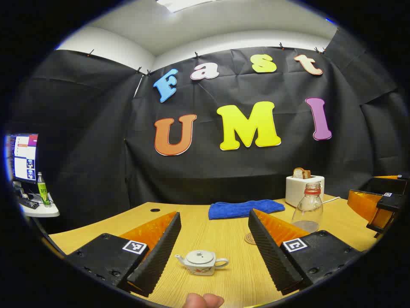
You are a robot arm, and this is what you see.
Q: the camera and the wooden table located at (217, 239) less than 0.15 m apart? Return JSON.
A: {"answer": false}
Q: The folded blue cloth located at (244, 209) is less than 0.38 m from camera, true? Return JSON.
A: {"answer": false}
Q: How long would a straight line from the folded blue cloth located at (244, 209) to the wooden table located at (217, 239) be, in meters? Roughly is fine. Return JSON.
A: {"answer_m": 0.24}
